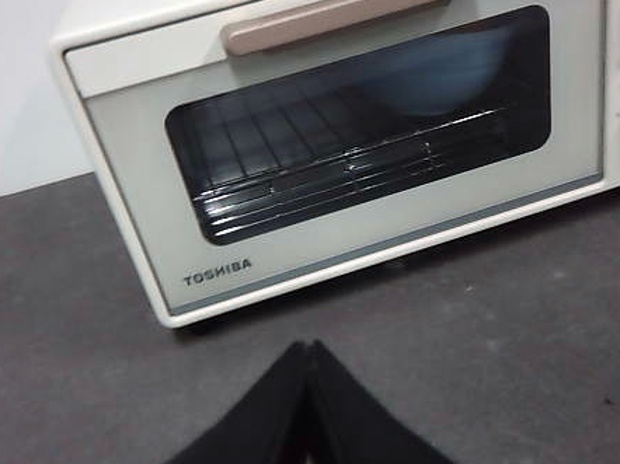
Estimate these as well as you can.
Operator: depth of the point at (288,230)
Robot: It's roughly 15 in from the lens.
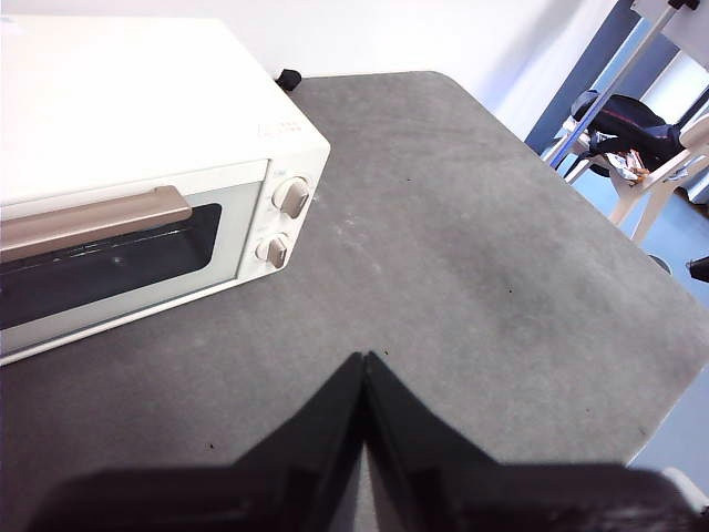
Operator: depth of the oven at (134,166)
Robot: It's roughly 13 in from the lens.
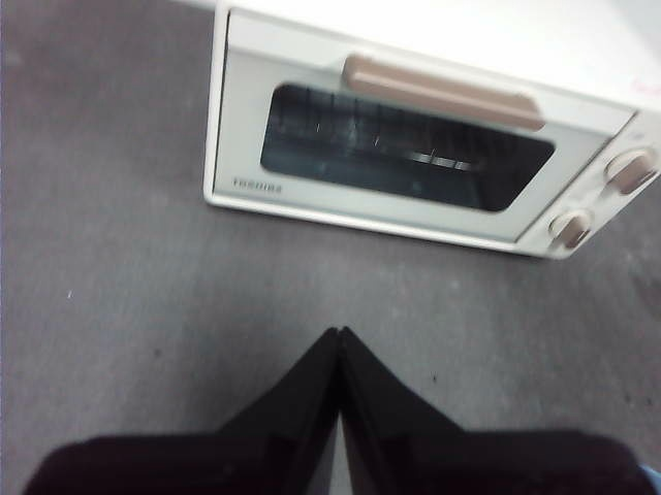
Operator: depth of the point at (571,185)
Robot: It's roughly 15 in from the lens.
